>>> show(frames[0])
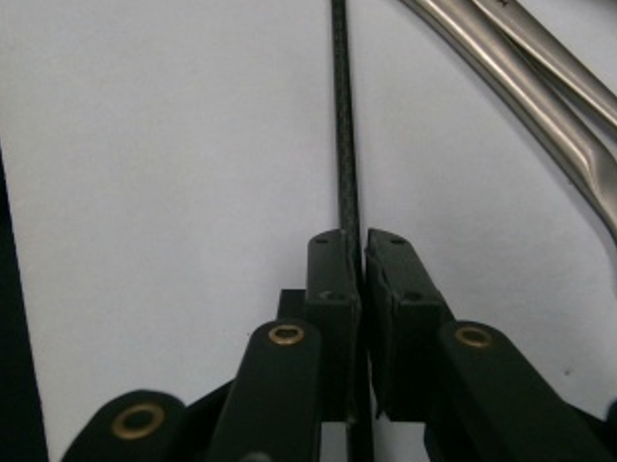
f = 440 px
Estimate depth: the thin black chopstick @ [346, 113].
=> 12.6cm
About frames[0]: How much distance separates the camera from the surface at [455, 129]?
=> 12.4cm
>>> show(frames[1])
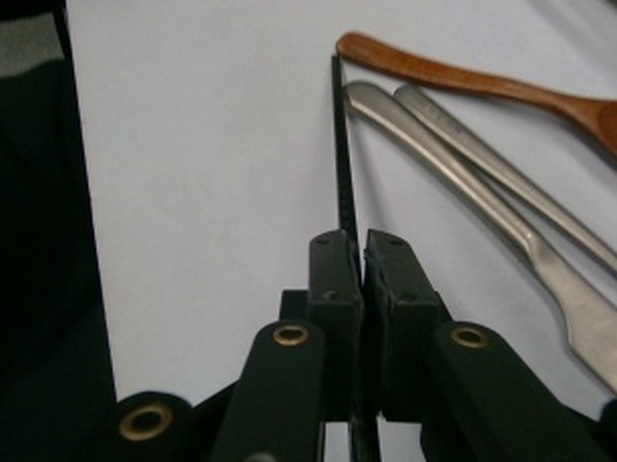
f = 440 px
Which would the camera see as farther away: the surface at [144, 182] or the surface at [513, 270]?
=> the surface at [144, 182]
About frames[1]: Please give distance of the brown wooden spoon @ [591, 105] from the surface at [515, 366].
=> 15.0cm
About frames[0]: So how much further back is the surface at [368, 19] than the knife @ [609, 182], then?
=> 2.3cm
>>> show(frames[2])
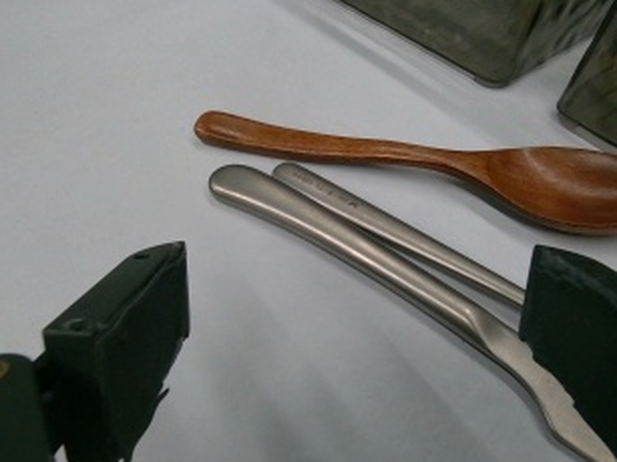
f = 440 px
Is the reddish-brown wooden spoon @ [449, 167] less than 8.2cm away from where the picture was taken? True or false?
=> false
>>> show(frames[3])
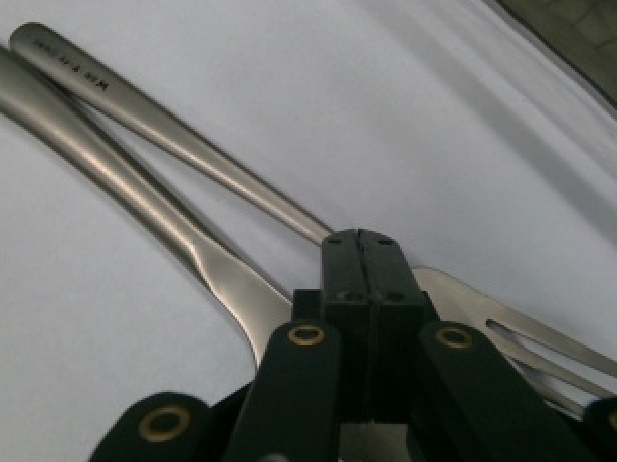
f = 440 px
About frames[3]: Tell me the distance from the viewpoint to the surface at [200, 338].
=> 10.7cm
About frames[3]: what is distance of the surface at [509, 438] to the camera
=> 4.8cm
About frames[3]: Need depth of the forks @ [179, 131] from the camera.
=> 11.9cm
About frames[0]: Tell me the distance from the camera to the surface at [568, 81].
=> 12.5cm
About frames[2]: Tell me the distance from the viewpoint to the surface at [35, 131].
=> 19.1cm
